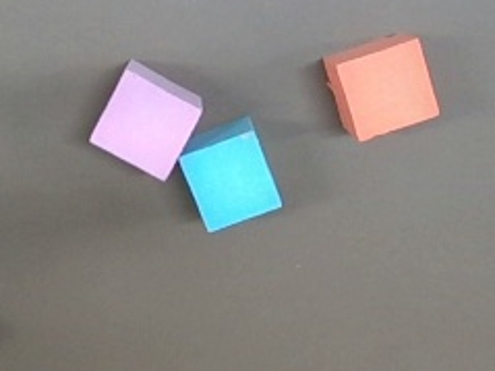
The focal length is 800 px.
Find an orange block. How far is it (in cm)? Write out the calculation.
Pixel: (380, 81)
Edges: (336, 101), (427, 72)
Size in the image = √((427 - 336)² + (101 - 72)²) = 96 px
True size ≈ 6.7 cm
Distance = focal length · true size / size in the image = 800 · 6.7 / 96 = 55.8 cm
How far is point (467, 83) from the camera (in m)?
0.63
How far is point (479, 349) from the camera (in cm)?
66.7
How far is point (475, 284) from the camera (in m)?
0.66
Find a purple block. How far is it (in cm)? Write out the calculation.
Pixel: (150, 117)
Edges: (127, 160), (169, 81)
Size in the image = √((169 - 127)² + (160 - 81)²) = 89 px
True size ≈ 6.4 cm
Distance = focal length · true size / size in the image = 800 · 6.4 / 89 = 57.5 cm
